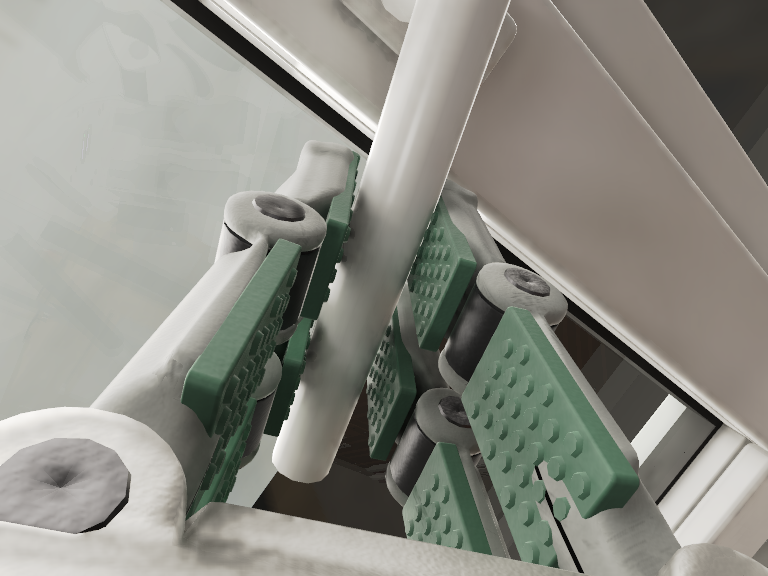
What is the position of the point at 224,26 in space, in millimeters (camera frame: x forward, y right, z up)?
(165, -48, 78)

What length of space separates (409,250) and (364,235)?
0.033 ft

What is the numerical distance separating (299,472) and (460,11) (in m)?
0.106

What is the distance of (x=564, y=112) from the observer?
179 mm

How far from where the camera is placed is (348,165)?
119 millimetres

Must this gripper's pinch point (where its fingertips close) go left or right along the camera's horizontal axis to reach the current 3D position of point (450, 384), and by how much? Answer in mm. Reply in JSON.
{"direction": "right", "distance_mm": 17}

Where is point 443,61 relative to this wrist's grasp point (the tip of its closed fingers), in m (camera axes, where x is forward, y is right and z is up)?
(-0.024, 0.017, 0.042)

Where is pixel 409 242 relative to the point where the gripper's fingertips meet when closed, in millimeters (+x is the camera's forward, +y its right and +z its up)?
(-13, 11, 9)

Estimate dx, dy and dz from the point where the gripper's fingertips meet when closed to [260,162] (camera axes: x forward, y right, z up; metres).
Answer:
(1.684, -0.401, 0.412)

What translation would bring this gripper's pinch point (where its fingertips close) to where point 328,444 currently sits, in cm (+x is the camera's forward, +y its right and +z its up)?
(0.2, -0.8, -3.8)

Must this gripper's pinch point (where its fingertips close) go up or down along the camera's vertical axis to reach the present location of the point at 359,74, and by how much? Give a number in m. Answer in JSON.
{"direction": "up", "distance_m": 0.057}

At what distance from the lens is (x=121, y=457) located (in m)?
0.039

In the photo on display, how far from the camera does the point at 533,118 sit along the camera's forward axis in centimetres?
17.5

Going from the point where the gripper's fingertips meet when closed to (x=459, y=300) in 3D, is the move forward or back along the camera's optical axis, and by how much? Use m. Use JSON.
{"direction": "back", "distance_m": 0.030}

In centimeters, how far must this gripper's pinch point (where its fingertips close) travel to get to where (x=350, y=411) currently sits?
3.0

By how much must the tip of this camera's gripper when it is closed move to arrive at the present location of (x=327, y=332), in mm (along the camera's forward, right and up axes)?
(-7, -7, -10)

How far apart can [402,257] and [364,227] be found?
0.41 inches

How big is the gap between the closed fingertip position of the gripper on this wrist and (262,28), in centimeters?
7.0

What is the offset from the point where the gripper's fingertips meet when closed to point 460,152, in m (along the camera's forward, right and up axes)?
(0.041, 0.029, 0.041)

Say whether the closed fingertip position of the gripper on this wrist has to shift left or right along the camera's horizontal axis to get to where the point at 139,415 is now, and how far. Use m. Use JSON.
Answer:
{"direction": "left", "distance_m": 0.017}
